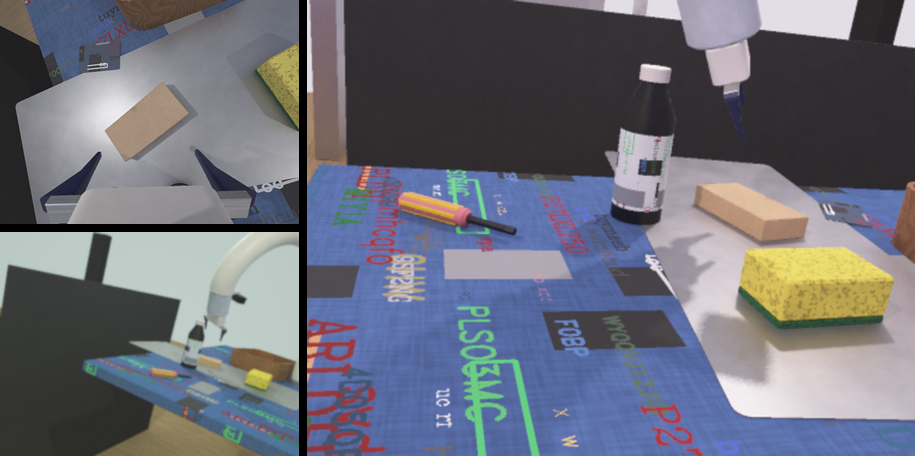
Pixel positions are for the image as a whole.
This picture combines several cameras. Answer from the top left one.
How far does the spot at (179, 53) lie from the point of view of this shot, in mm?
Approximately 245 mm.

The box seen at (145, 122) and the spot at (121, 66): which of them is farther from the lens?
Farther: the spot at (121, 66)

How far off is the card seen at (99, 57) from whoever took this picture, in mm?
Looks like 281 mm.

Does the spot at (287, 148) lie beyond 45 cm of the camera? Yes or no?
No.

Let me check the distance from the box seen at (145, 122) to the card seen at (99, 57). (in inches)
6.1 in

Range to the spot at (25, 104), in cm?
That's 32.0 cm.

